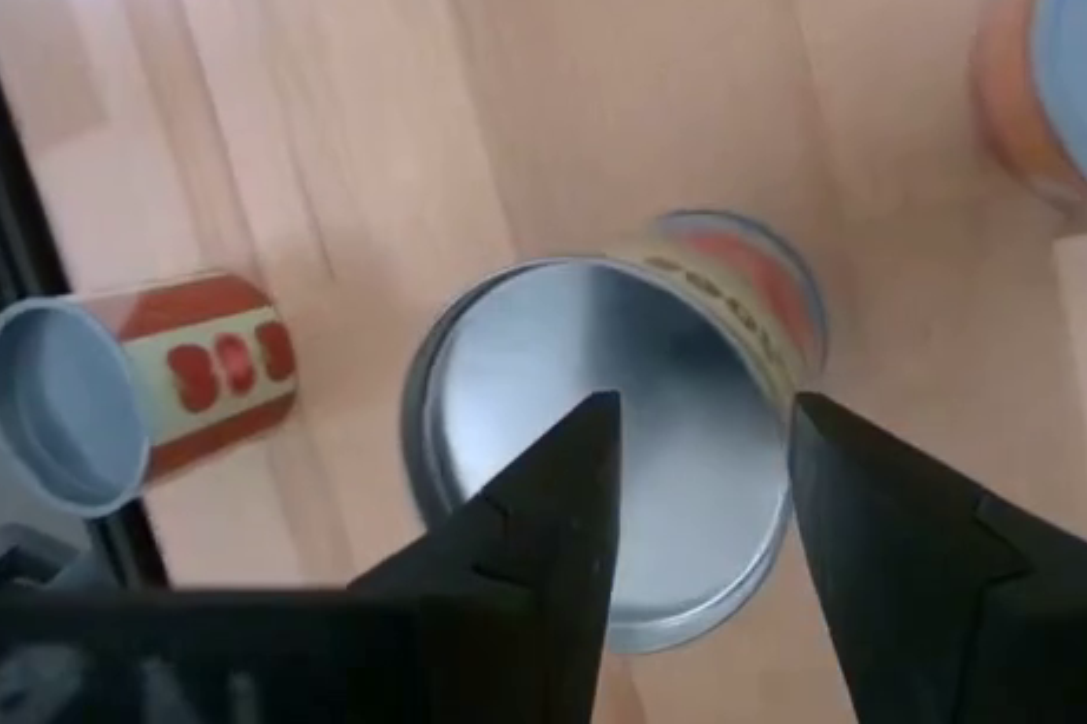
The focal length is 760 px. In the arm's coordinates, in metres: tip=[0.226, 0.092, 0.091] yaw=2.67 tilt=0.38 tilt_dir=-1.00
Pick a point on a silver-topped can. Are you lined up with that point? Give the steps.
Silver-topped can: at (684, 465)
Going straight down, the gripper lands at: (734, 415)
Error right in the image ≈ -0.008 m
Error up in the image ≈ -0.009 m
Image right, in the arm's axes = (cos(yaw), sin(yaw)) = (cos(2.67), sin(2.67)) = (-0.891, 0.454)
Image up, in the arm's axes = (-sin(yaw), cos(yaw)) = (-0.454, -0.891)
Move = error right × image right + error up × image up = -0.008 × (-0.891, 0.454) + (-0.009) × (-0.454, -0.891) = (0.011, 0.004) m
Target = tip + move = (0.226, 0.092) + (0.011, 0.004) = (0.237, 0.096) m
Distance to move = √(0.011² + 0.004²) = 0.012 m
Lined up (within 0.02 m)? 0.012 < 0.02, so yes
